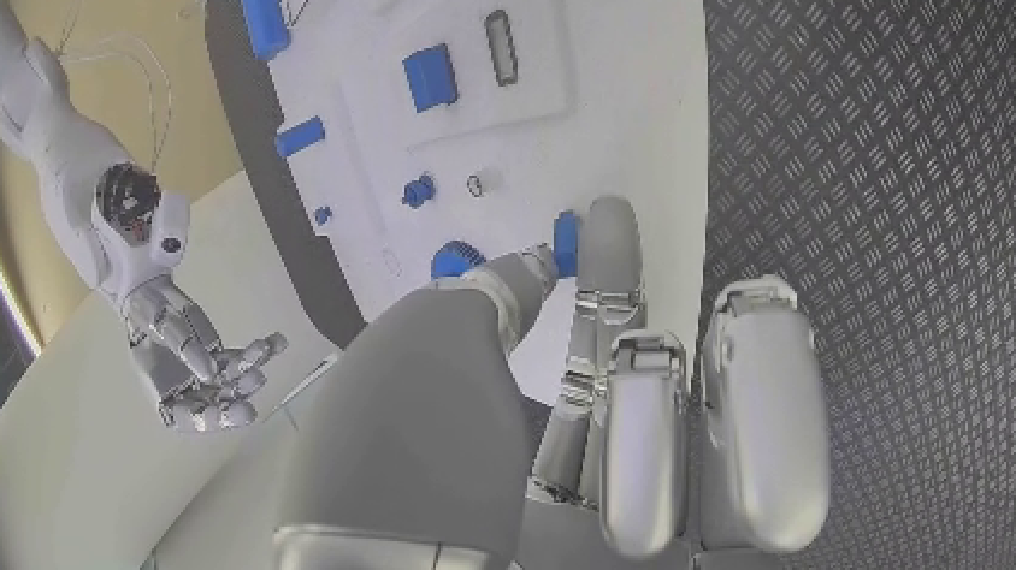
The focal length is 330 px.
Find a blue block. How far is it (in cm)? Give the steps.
Pixel: (429, 75)
Edge pixels: (424, 51), (438, 105)
Apparent size = √((438 − 424)² + (105 − 51)²) = 56 px
Physical size ≈ 2.1 cm
Distance from the camera = focal length × physical size / apparent size = 330 × 2.1 / 56 = 12.4 cm
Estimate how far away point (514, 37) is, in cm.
11.0
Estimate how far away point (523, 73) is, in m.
0.116
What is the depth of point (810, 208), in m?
0.087
